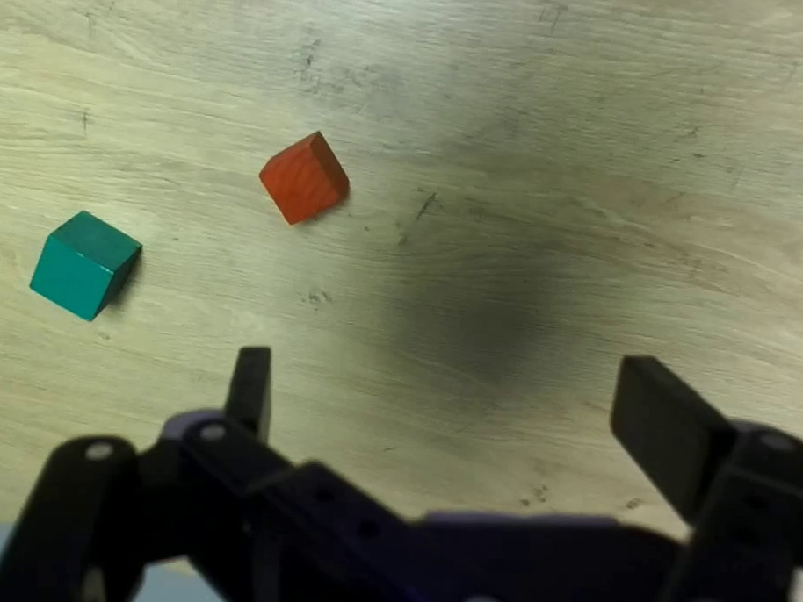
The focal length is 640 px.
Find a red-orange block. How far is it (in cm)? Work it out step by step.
Pixel: (306, 180)
Opposite edges: (272, 200), (338, 161)
Span in the image = √((338 - 272)² + (200 - 161)²) = 77 px
Actual span ≈ 4.9 cm
Depth = focal length · actual span / span in the image = 640 · 4.9 / 77 = 40.7 cm
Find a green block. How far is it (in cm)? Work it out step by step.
Pixel: (83, 268)
Opposite edges: (59, 306), (107, 224)
Span in the image = √((107 - 59)² + (306 - 224)²) = 95 px
Actual span ≈ 6.9 cm
Depth = focal length · actual span / span in the image = 640 · 6.9 / 95 = 46.5 cm
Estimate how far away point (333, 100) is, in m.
0.405
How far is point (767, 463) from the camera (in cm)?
10.8
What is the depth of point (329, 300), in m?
0.478
